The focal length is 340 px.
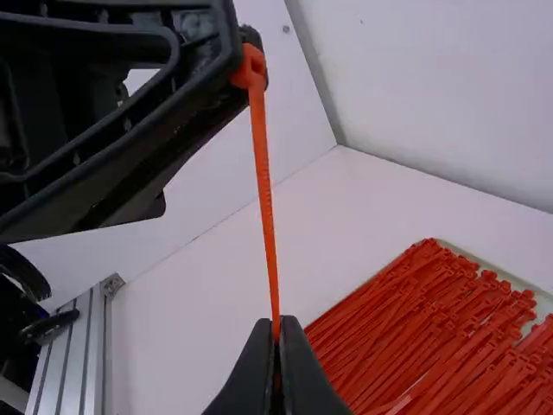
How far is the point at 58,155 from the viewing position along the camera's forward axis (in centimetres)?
7.6

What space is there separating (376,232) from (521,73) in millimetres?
289

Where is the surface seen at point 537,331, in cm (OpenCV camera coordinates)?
(26.6, 12.3, 34.3)

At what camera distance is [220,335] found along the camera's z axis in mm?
524

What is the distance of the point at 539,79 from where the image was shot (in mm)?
400

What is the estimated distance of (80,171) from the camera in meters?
0.08

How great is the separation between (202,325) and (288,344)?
1.718 feet

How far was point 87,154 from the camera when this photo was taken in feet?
0.25

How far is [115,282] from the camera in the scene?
2.458 ft

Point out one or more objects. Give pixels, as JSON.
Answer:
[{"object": "cable tie", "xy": [266, 199]}]

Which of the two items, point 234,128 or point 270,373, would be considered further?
point 234,128

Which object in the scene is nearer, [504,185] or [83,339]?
[504,185]

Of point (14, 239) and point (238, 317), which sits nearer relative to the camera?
point (14, 239)

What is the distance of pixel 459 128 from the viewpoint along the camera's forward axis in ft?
1.79

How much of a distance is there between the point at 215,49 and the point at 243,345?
18.88 inches

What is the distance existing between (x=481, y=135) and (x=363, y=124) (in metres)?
0.30

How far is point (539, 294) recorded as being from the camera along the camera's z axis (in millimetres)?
376

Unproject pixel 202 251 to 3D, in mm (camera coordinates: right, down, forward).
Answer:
(-163, 86, 740)
